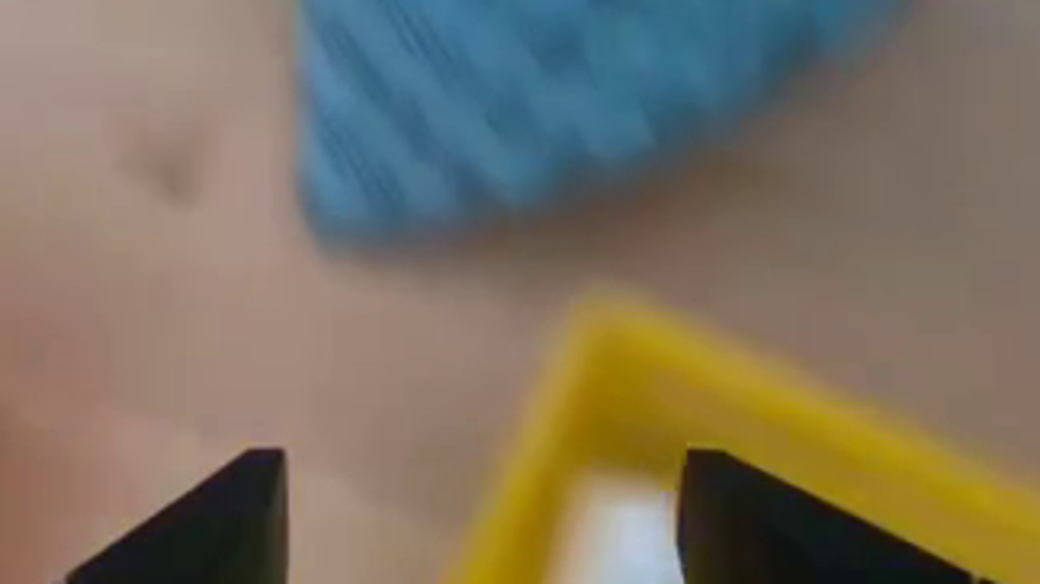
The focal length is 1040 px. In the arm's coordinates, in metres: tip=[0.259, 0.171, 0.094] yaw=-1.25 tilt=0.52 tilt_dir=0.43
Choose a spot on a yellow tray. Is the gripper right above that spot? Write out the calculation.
Yellow tray: at (881, 460)
Going straight down, the gripper lands at: (482, 488)
Error right in the image ≈ 0.060 m
Error up in the image ≈ 0.004 m
Image right, in the arm's axes = (cos(yaw), sin(yaw)) = (cos(-1.25), sin(-1.25)) = (0.315, -0.949)
Image up, in the arm's axes = (-sin(yaw), cos(yaw)) = (0.949, 0.315)
Move = error right * image right + error up * image up = 0.060 * (0.315, -0.949) + 0.004 * (0.949, 0.315) = (0.023, -0.056) m
New position = tip + move = (0.259, 0.171) + (0.023, -0.056) = (0.282, 0.115) m
Length of the move = sqrt(0.023^2 + (-0.056)^2) = 0.061 m
Lined up (within 0.02 m)? 0.061 >= 0.02, so no
